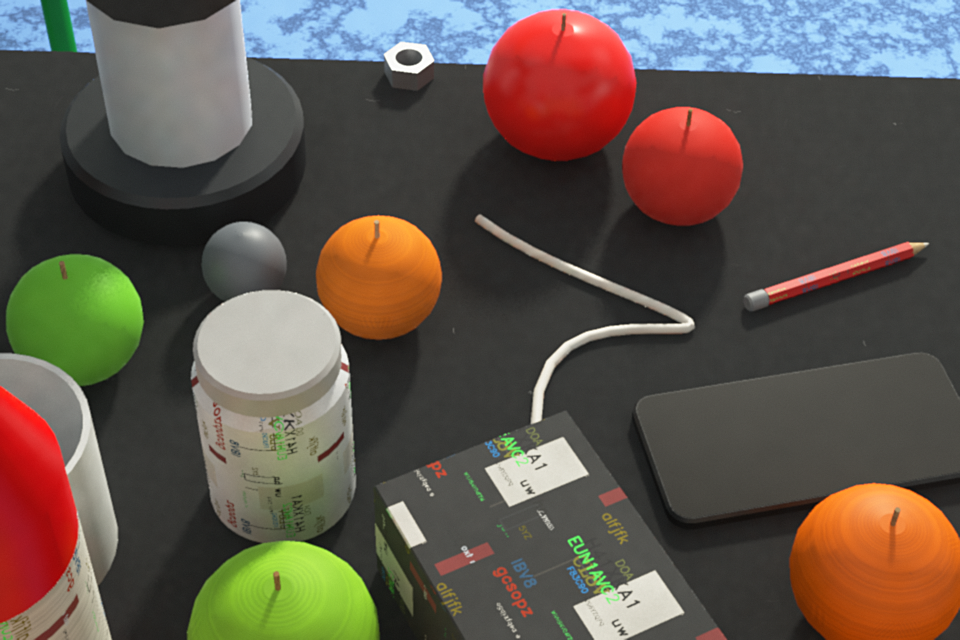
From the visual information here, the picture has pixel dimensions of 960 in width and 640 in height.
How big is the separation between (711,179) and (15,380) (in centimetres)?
36.4

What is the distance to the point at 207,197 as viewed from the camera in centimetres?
88.1

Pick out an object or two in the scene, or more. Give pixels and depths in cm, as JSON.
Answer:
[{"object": "phone", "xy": [799, 438], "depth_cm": 81.4}]

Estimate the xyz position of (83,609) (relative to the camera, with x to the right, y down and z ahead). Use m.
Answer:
(-0.143, 0.104, 0.613)

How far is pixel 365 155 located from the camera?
954mm

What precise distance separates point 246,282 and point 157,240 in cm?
7.6

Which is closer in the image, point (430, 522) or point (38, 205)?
point (430, 522)

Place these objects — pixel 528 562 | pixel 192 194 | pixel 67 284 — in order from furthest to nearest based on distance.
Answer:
pixel 192 194, pixel 67 284, pixel 528 562

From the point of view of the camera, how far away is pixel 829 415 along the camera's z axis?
0.82 meters

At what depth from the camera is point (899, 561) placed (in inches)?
27.51

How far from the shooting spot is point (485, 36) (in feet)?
7.53

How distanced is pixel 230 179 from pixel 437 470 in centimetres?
23.9

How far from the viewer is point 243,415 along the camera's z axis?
2.332 ft

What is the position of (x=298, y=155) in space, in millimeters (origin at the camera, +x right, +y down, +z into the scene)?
(-98, -89, 918)

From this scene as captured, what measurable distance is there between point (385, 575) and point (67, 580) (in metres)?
0.20

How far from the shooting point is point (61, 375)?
73.4cm

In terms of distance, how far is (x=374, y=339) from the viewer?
86.2cm

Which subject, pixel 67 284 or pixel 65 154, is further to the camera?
pixel 65 154
